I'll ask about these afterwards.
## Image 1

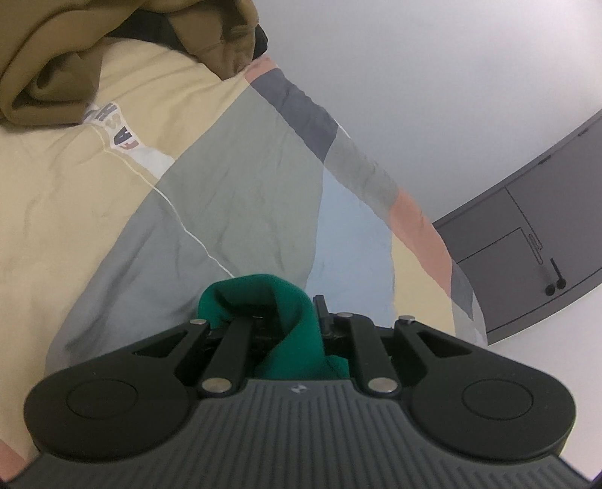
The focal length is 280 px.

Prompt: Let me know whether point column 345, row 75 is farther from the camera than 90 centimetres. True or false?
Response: True.

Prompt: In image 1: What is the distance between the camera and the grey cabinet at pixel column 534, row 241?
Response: 113.7 centimetres.

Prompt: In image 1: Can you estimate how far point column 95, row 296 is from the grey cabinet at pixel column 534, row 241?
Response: 168.7 centimetres.

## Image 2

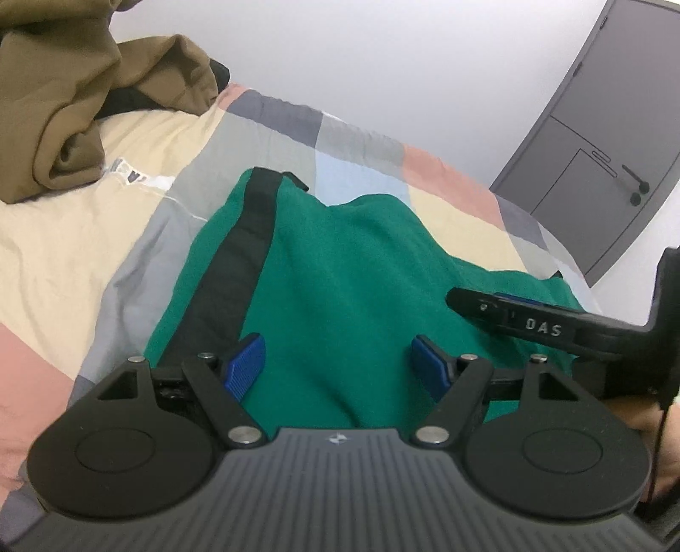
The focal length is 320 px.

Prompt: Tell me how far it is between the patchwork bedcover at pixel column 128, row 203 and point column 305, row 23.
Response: 140.4 centimetres.

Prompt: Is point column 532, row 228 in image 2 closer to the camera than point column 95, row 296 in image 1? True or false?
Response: False.

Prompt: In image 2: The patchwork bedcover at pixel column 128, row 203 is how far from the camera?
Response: 25.7 centimetres.

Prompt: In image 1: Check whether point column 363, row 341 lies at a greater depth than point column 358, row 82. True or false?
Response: False.

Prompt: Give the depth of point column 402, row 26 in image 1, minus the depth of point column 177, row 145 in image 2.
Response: 66.9 centimetres.

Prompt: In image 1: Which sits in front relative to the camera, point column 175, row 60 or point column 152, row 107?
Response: Point column 152, row 107.

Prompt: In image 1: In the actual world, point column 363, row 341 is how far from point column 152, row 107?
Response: 26.2 centimetres.

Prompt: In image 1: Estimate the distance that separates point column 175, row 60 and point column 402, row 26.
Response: 130.1 centimetres.

